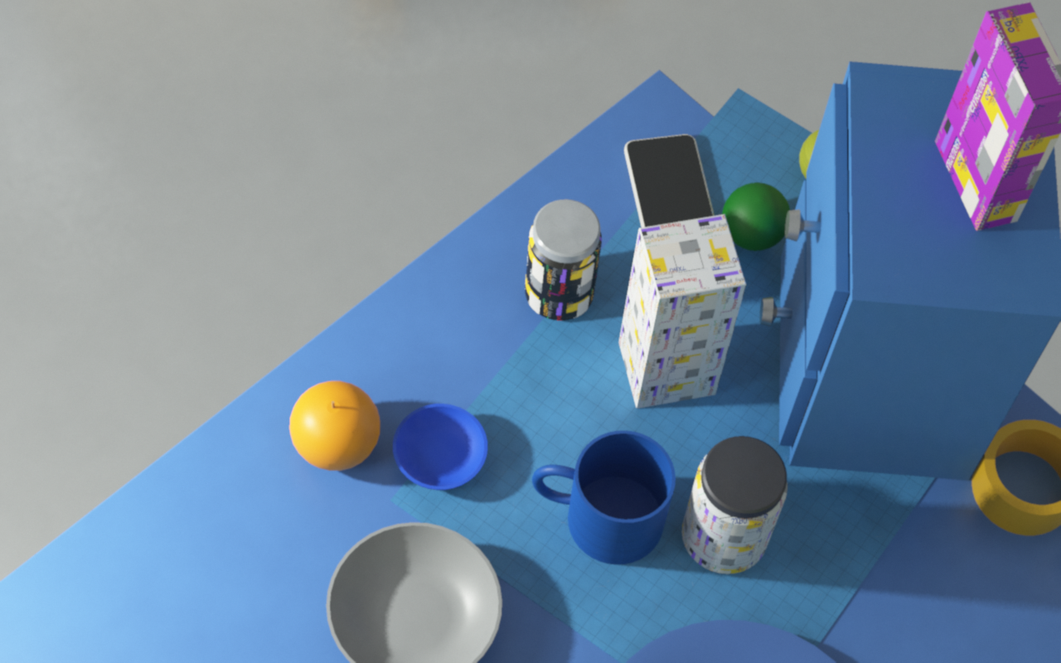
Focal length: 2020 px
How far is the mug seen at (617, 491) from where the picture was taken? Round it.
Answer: That's 6 ft.
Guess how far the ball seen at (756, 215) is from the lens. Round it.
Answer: The depth is 6 ft.
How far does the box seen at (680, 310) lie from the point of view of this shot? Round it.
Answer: Looks like 6 ft.
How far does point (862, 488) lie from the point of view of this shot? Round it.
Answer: 6 ft, roughly.
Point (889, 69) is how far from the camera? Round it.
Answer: Its depth is about 6 ft.
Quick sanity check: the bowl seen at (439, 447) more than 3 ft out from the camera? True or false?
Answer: True.
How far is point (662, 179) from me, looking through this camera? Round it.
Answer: 7 ft from the camera.
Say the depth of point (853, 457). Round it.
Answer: Around 6 ft.
